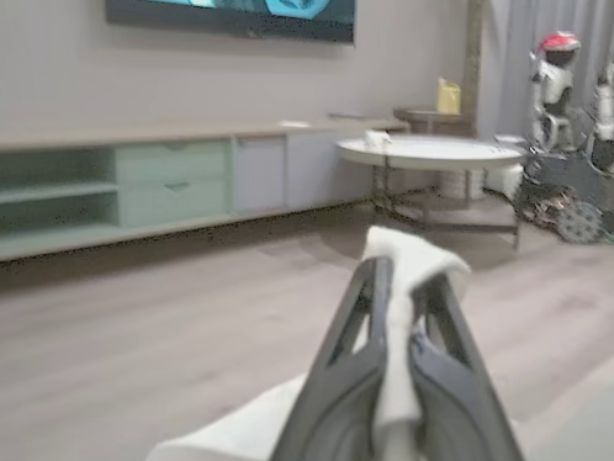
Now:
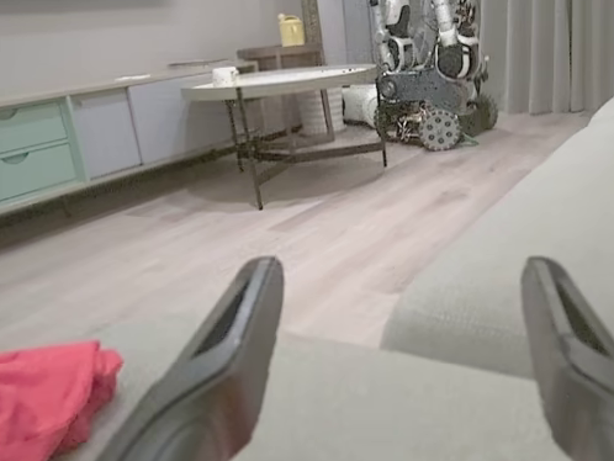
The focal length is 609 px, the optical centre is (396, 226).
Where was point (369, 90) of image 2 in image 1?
[514, 167]
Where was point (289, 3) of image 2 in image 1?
[452, 69]
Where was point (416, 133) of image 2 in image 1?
[553, 220]
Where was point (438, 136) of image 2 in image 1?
[576, 228]
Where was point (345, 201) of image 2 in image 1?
[467, 284]
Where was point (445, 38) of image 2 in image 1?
[603, 132]
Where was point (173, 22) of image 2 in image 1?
[339, 75]
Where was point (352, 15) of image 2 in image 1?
[511, 86]
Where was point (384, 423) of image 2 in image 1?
out of view
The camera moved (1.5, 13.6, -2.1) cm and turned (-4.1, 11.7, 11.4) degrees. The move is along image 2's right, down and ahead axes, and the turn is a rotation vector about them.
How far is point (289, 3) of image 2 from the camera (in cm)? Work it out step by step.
In image 1: (452, 69)
Lens distortion: small
Without the rotation = (452, 69) rotated by (4.1, -11.7, -11.4) degrees = (290, 25)
Parallax in y = 25 - 3 = 22 px
Pixels from centre = 25 - 226 = -201 px
Depth = (focal length * move down - pixels from centre * move ahead) / parallax = (609 * 13.6 - (-201) * (-2.1)) / 22 = (8282.4 - 422.1) / 22 = 7860.3 / 22 = 357.3 cm
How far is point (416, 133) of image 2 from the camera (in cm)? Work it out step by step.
In image 1: (553, 220)
Lens distortion: small
Without the rotation = (553, 220) rotated by (4.1, -11.7, -11.4) degrees = (418, 159)
Parallax in y = 159 - 133 = 26 px
Pixels from centre = 159 - 226 = -67 px
Depth = (focal length * move down - pixels from centre * move ahead) / parallax = (609 * 13.6 - (-67) * (-2.1)) / 26 = (8282.4 - 140.7) / 26 = 8141.7 / 26 = 313.1 cm
